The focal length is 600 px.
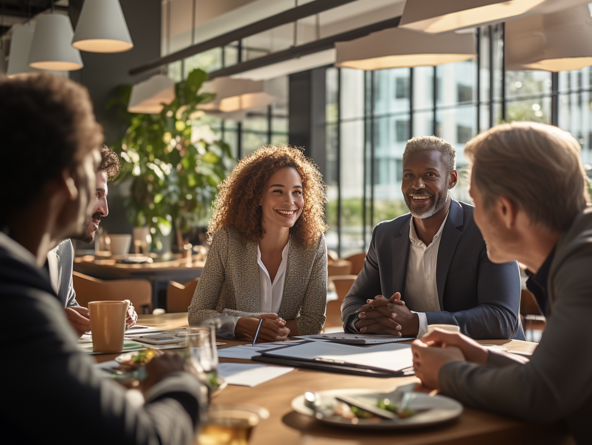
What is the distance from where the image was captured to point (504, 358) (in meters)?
1.44

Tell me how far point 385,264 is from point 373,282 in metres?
0.10

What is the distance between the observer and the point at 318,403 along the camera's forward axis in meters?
1.16

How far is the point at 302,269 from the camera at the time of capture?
265cm

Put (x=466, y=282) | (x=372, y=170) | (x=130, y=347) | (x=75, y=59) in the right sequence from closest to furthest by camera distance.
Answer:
(x=130, y=347) → (x=466, y=282) → (x=75, y=59) → (x=372, y=170)

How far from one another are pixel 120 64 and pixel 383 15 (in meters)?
3.99

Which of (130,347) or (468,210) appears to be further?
(468,210)

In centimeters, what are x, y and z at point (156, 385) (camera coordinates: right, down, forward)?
(-24, 28, 104)

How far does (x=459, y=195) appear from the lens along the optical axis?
8.95 metres

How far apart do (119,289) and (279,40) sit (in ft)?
27.9

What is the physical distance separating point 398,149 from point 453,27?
26.9 ft

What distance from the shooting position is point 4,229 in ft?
3.17

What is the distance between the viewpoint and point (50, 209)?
3.21 feet

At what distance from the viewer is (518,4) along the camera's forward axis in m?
2.11

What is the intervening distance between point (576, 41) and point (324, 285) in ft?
6.53

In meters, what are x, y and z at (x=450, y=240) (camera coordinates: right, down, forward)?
(0.62, 0.07, 2.43)

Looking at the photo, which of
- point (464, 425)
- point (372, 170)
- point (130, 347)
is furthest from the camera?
point (372, 170)

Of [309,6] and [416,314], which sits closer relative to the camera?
[416,314]

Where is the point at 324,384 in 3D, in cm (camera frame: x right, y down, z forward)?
(7, 38, 140)

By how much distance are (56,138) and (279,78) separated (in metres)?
8.69

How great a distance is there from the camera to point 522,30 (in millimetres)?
3411

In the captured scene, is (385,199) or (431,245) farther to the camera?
(385,199)

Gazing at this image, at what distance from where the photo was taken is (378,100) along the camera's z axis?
10.4 metres
